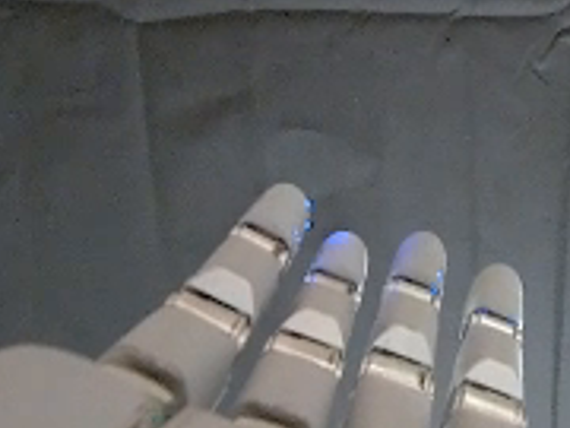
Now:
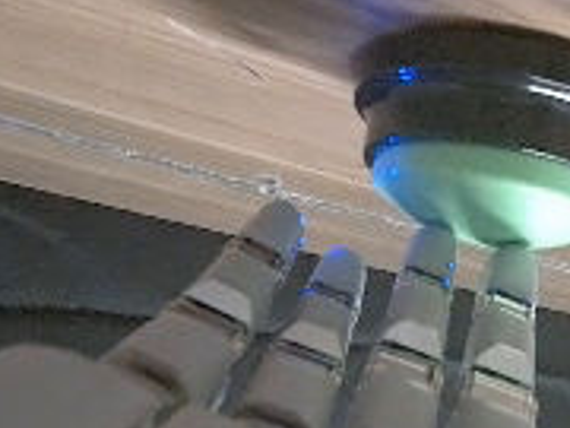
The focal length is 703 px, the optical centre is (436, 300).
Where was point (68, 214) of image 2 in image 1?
out of view
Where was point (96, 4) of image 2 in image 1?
out of view
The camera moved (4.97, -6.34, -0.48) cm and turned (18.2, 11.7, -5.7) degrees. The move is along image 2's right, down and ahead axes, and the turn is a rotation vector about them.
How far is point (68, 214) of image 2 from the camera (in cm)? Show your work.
Same point in image 1: out of view, so can't triangulate
Depth ≈ 61.4 cm
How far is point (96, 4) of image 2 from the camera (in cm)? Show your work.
Same point in image 1: out of view, so can't triangulate
Depth ≈ 20.0 cm
